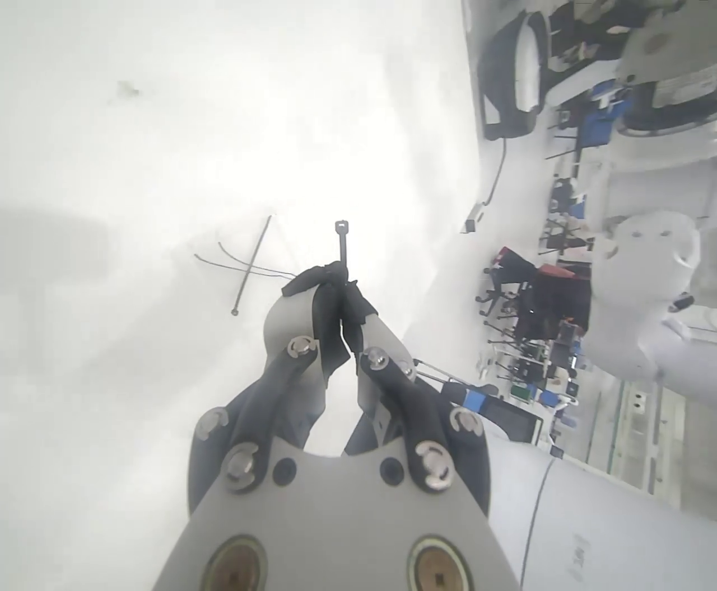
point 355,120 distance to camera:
27.1 cm
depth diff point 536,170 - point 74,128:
364.4 cm
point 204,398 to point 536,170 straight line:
506.1 cm
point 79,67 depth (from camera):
13.1 cm
